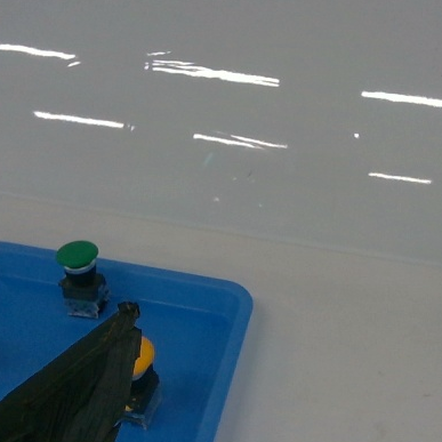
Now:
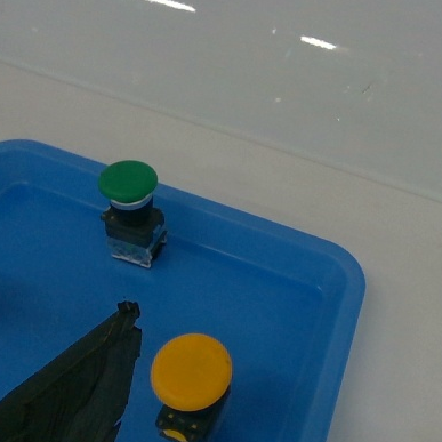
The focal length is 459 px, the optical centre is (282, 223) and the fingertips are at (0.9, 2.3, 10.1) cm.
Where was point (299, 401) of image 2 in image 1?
[208, 385]
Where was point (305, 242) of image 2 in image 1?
[209, 283]
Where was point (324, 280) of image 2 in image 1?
[226, 308]
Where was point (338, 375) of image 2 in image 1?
[233, 361]
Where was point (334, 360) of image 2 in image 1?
[229, 352]
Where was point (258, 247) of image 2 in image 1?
[176, 292]
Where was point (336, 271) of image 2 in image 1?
[233, 299]
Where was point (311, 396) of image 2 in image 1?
[214, 378]
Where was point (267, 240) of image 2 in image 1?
[182, 285]
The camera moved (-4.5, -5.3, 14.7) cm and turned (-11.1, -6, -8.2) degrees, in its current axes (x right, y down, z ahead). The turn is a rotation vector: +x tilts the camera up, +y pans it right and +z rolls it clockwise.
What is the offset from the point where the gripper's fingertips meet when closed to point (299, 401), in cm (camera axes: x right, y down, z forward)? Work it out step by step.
Match in image 1: (208, 385)
Lens distortion: small
Corrected for the turn = (208, 385) rotated by (11.1, 6, 8.2) degrees = (244, 281)
Disparity in y = 281 - 401 = -120 px
Pixels from centre = 281 - 223 = 58 px
Depth = (focal length · move down - pixels from centre · move ahead) / disparity = (459 · (-5.3) - 58 · 14.7) / (-120) = (-2432.7 - 852.6) / (-120) = -3285.3 / (-120) = 27.4 cm
Right of the camera = (x - centre x) · depth / focal length = (299 - 282) · 27.4 / 459 = 1.0 cm
Down from the camera = (y - centre y) · depth / focal length = (401 - 223) · 27.4 / 459 = 10.6 cm
From the fingertips = (right, down, depth) - fingertips = (1.0, 10.6, 27.4) - (0.9, 2.3, 10.1) = (0.1, 8.3, 17.3) cm
Between the fingers? no
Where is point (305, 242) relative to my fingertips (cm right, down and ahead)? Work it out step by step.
Match in image 1: (209, 283)
Lens distortion: small
Corrected for the turn = (209, 283) rotated by (11.1, 6, 8.2) degrees = (257, 186)
Disparity in y = 186 - 242 = -56 px
Pixels from centre = 186 - 223 = -37 px
Depth = (focal length · move down - pixels from centre · move ahead) / disparity = (459 · (-5.3) - (-37) · 14.7) / (-56) = (-2432.7 - (-543.9)) / (-56) = -1888.8 / (-56) = 33.7 cm
Right of the camera = (x - centre x) · depth / focal length = (305 - 282) · 33.7 / 459 = 1.7 cm
Down from the camera = (y - centre y) · depth / focal length = (242 - 223) · 33.7 / 459 = 1.4 cm
From the fingertips = (right, down, depth) - fingertips = (1.7, 1.4, 33.7) - (0.9, 2.3, 10.1) = (0.8, -0.9, 23.6) cm
Between the fingers? no
